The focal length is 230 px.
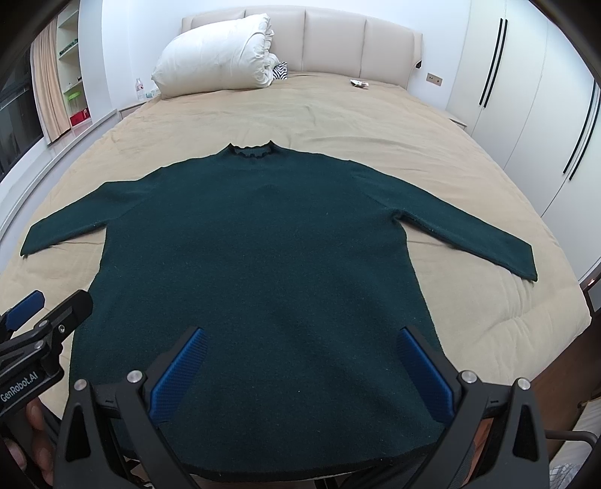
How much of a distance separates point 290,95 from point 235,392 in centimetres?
103.8

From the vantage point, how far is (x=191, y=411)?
163 mm

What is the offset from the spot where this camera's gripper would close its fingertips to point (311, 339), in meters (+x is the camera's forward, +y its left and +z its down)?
(0.084, -0.010, 0.038)

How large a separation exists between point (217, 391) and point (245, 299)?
99 millimetres

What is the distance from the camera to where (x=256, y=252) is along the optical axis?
27.2cm

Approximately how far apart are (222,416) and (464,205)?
544 millimetres

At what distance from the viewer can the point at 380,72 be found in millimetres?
1293

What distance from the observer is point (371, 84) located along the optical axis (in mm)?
1224

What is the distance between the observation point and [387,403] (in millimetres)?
175

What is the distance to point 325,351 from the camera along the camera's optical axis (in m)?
0.21

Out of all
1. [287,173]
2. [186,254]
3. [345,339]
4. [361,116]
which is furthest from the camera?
[361,116]

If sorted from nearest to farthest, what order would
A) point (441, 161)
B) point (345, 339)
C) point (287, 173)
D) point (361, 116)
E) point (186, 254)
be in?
point (345, 339), point (186, 254), point (287, 173), point (441, 161), point (361, 116)

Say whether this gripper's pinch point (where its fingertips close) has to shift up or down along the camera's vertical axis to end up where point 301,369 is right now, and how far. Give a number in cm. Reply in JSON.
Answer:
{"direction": "down", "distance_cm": 6.2}

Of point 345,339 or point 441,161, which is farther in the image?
point 441,161

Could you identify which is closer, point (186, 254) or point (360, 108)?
point (186, 254)

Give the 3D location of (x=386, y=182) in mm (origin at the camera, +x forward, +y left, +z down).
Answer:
(393, -159, -147)

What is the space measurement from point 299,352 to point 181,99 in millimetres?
1243

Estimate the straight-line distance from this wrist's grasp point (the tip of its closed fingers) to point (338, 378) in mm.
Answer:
99

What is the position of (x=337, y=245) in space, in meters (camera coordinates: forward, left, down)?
(0.280, -0.045, -0.019)

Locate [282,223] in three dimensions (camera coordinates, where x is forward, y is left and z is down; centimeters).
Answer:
(30.0, 2.4, -4.9)

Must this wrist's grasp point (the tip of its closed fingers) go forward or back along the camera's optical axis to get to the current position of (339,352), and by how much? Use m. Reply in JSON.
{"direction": "forward", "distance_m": 0.078}

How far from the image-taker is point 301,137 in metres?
0.51

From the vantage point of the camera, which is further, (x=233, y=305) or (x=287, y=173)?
(x=287, y=173)

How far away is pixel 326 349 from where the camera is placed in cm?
20.9

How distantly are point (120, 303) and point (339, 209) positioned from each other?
321 millimetres

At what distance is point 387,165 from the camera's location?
17.64 inches

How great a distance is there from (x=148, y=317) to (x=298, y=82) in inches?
55.15
